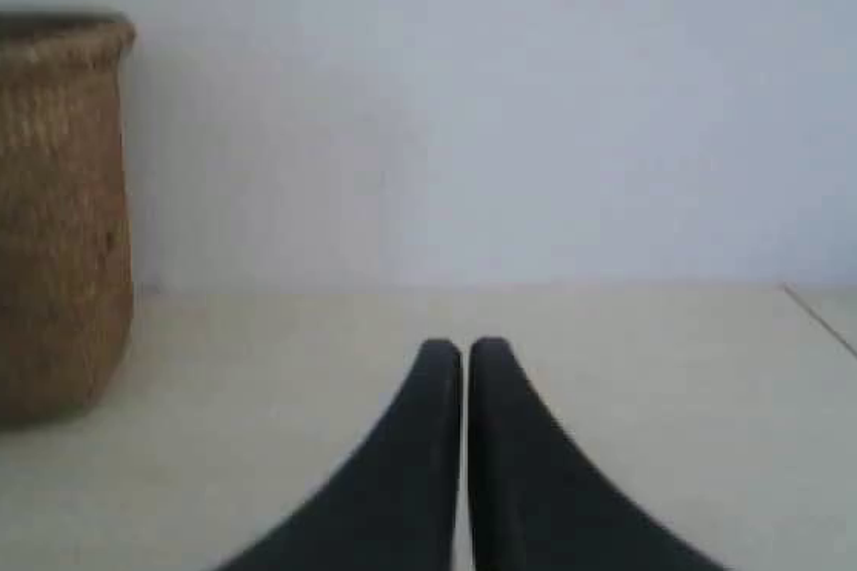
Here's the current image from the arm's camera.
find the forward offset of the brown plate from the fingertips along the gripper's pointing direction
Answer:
I can't spot any brown plate.
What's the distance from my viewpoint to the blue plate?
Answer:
The camera can't see the blue plate from here.
